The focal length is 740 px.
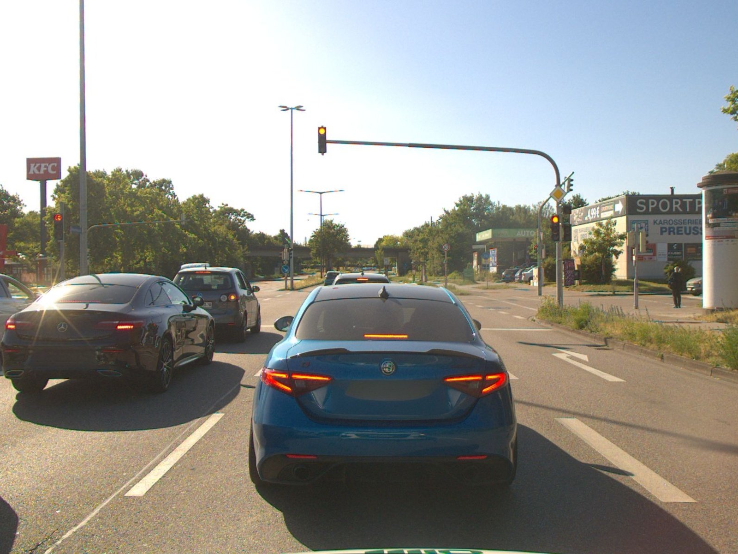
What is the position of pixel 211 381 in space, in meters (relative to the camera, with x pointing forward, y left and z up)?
(10.47, 2.21, -1.38)

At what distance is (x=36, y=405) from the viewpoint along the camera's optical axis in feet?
28.5

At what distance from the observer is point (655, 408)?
8.68 m

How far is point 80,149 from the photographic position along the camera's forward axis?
1005 inches

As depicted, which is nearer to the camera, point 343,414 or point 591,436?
point 343,414

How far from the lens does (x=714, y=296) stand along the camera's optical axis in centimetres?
2249

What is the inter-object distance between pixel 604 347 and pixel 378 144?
11.3 meters

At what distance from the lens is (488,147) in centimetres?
2471

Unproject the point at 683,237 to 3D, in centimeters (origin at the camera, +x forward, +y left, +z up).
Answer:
(5520, -2352, 278)

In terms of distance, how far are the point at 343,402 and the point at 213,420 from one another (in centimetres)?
352

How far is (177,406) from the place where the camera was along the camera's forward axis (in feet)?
27.9

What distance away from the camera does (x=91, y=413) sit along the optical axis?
26.6ft

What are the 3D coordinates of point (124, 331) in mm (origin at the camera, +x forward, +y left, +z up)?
(8602, 2801, -596)

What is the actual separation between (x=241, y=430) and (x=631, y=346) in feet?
35.1

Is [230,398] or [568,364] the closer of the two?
[230,398]

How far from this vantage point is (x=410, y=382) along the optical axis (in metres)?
4.56

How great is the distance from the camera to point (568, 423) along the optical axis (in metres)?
7.65

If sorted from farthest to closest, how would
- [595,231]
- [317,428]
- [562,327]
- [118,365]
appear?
[595,231] → [562,327] → [118,365] → [317,428]

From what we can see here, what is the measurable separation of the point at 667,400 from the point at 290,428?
6.31 metres

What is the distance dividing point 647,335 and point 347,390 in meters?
12.4

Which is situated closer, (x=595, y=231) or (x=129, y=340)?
(x=129, y=340)

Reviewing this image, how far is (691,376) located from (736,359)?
2.35ft

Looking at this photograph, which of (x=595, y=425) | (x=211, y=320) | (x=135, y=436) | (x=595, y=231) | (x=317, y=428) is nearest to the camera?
(x=317, y=428)
